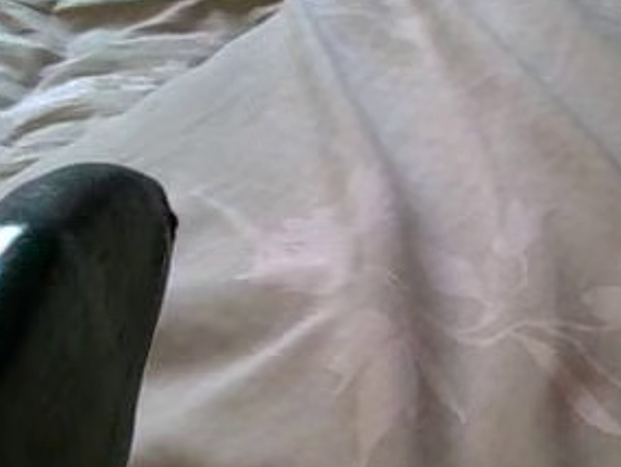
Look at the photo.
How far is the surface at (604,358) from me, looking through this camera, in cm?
20.5
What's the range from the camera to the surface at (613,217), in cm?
24.7
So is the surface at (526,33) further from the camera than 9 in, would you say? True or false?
True.
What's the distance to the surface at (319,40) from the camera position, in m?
0.423
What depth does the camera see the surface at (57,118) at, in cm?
63.7
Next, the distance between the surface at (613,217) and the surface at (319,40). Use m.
0.211
